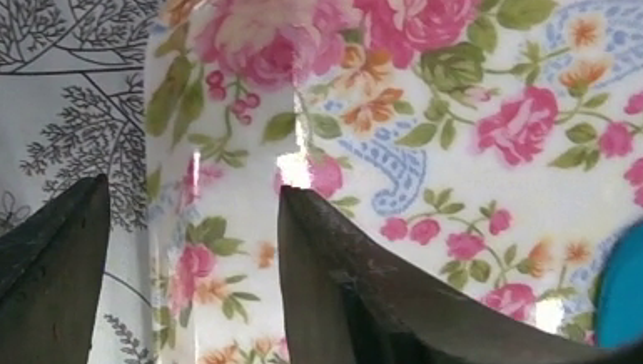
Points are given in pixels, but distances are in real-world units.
As the crow flies, pixel <605, 274> to pixel <553, 329> is twenty millimetres.
Pixel <605, 274> is farther from the camera than pixel <516, 331> by one hundred twenty-two millimetres.
Of pixel <415, 161> and pixel <553, 329>, the one sitting further away is pixel <553, 329>.
The straight-line distance between pixel <87, 0> and pixel <525, 20> is ninety-six millimetres.
Out of pixel <87, 0> and pixel <194, 177>, closest to the camera is pixel <87, 0>.
Pixel <525, 20> is at a depth of one hundred sixty-five millimetres.
In the real scene, pixel <415, 161> and pixel <516, 331> are separated by ninety-eight millimetres, point to point.
